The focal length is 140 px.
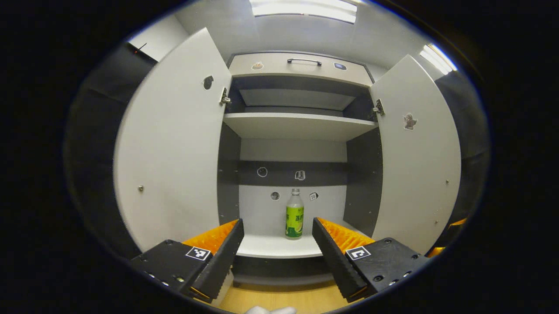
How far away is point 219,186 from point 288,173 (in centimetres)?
29.7

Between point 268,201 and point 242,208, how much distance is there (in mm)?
117

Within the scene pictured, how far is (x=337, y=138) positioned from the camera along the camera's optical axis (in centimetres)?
52.3

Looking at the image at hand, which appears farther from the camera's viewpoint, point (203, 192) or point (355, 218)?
point (355, 218)

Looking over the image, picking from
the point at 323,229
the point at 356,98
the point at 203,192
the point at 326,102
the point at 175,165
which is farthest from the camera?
the point at 326,102

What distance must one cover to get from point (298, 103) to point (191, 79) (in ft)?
1.513

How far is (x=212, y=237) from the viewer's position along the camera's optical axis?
9.7cm

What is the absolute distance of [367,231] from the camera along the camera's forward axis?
34.2 centimetres

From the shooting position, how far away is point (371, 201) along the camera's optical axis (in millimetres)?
362

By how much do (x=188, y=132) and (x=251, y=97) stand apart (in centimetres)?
38.2

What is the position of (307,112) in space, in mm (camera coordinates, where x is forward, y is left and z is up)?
(586, -130, 238)

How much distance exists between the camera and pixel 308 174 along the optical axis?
0.564m

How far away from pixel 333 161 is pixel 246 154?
372 mm

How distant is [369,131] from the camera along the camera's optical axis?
397 mm

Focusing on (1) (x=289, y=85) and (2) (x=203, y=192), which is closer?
(2) (x=203, y=192)

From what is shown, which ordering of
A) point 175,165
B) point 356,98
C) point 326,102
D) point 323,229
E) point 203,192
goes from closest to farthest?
point 323,229, point 175,165, point 203,192, point 356,98, point 326,102

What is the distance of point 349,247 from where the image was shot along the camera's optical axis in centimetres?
7.5

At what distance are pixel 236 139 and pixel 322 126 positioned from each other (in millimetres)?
314

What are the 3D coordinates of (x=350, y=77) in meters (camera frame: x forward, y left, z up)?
(0.340, -0.235, 0.302)

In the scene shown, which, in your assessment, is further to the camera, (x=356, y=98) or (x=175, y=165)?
(x=356, y=98)

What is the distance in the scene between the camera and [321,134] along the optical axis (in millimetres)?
502

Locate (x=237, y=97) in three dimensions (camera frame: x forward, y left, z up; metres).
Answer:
(0.430, 0.145, 0.242)

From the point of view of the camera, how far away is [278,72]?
1.108 feet
